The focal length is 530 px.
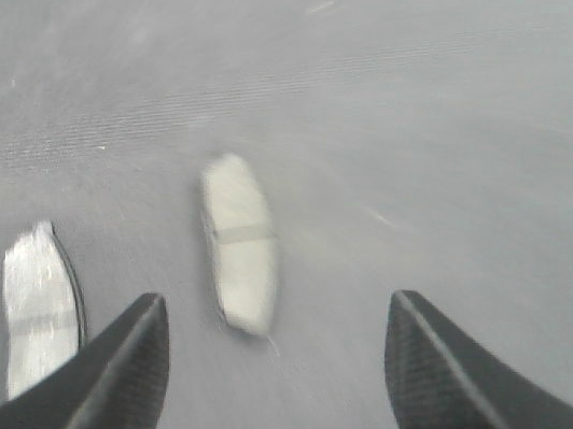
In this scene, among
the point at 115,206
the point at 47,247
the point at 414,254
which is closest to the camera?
the point at 47,247

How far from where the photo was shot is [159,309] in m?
0.11

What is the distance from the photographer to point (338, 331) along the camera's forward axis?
317 millimetres

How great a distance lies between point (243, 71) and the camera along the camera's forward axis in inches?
13.93

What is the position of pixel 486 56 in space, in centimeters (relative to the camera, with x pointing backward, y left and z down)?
(-39.4, -14.7, -11.7)

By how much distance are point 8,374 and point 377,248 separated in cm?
21.7

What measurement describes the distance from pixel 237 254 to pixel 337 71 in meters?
0.15

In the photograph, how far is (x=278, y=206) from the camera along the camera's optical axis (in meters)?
0.33

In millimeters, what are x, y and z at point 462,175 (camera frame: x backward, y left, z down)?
(-361, -119, -26)

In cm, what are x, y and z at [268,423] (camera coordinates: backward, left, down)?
(-29.6, 1.0, 11.4)

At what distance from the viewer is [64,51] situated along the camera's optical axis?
33.4 centimetres

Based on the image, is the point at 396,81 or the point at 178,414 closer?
the point at 178,414

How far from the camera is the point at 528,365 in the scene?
333 millimetres

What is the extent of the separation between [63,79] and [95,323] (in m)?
0.15

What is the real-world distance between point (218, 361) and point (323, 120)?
16.7 centimetres

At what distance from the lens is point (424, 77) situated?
0.38 meters

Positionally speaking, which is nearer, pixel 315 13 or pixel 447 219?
pixel 447 219

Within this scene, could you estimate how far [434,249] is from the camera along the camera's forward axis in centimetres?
34.2

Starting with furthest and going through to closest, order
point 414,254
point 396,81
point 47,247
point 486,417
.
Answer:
point 396,81 → point 414,254 → point 47,247 → point 486,417

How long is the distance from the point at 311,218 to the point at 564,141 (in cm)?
19.8

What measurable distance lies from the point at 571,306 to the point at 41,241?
1.062ft

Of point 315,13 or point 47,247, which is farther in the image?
point 315,13

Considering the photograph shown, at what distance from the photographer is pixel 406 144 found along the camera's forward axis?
36.0 cm
